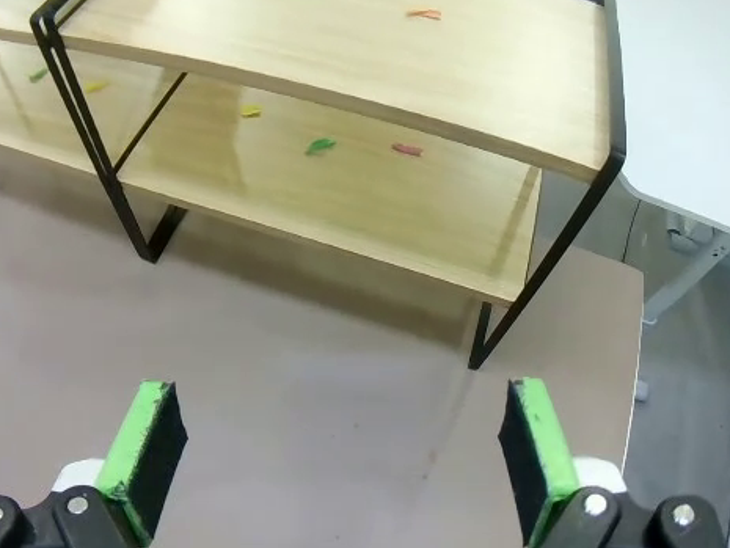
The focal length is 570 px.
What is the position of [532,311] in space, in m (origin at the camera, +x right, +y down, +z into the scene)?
(0.203, 0.046, 0.665)

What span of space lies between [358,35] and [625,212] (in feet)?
4.95

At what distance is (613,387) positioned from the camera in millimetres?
627

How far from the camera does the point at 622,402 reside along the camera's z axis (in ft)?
2.03

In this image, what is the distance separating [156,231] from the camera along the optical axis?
2.187 ft

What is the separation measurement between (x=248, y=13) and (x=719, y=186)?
2.518ft

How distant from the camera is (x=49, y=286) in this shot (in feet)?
2.04

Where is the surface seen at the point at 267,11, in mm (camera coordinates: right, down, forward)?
(-68, -189, 374)

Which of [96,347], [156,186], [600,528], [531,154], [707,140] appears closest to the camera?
[600,528]

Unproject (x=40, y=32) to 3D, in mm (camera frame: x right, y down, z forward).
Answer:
(-240, -179, 346)

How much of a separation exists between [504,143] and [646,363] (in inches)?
52.66

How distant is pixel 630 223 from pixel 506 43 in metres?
1.43

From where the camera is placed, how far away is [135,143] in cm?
53.8

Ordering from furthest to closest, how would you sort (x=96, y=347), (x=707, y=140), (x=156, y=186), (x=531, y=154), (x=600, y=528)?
1. (x=707, y=140)
2. (x=96, y=347)
3. (x=156, y=186)
4. (x=531, y=154)
5. (x=600, y=528)

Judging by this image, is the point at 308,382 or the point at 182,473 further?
the point at 308,382

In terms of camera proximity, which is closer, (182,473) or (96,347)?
(182,473)

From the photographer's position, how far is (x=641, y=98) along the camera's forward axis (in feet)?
2.79

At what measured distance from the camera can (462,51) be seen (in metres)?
0.37

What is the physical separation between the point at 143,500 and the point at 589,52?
0.41 meters

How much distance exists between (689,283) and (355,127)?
2.823 feet

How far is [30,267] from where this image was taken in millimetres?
632

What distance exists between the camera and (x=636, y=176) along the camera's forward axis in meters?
0.77
